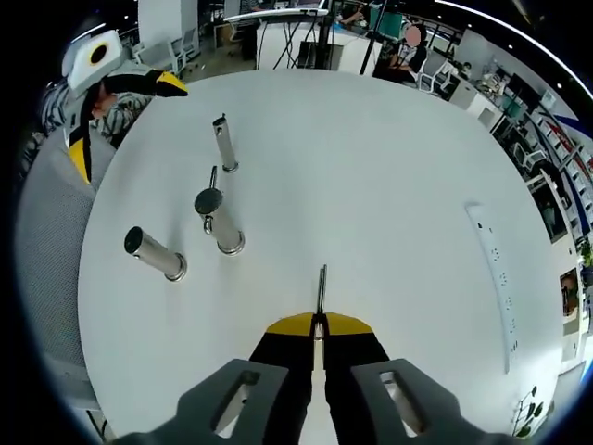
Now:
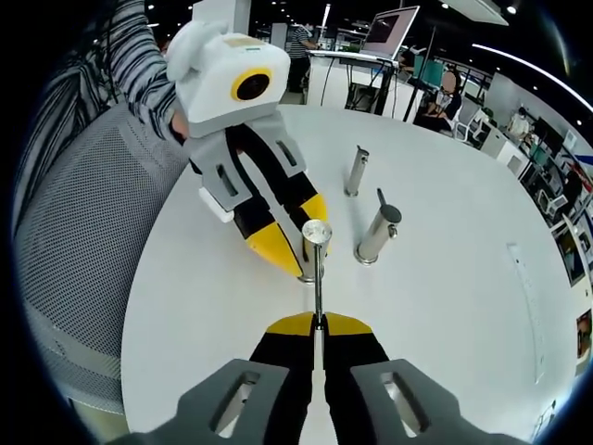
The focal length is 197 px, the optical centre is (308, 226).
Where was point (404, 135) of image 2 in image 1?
[331, 85]
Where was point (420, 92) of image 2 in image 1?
[378, 44]
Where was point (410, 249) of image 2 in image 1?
[293, 226]
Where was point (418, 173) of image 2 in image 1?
[333, 126]
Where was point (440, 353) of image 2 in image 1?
hidden
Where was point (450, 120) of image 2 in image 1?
[415, 72]
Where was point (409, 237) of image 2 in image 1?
[295, 210]
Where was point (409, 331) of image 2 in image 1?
hidden
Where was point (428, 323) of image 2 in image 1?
hidden
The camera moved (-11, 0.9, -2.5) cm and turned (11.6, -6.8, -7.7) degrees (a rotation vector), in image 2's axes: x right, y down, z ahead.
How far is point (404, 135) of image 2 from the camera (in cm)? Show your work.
In image 1: (331, 85)
Lens distortion: too large to triangulate
Estimated depth ≈ 40.6 cm
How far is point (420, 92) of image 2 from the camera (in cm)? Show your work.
In image 1: (378, 44)
Lens distortion: too large to triangulate
Estimated depth ≈ 137.9 cm
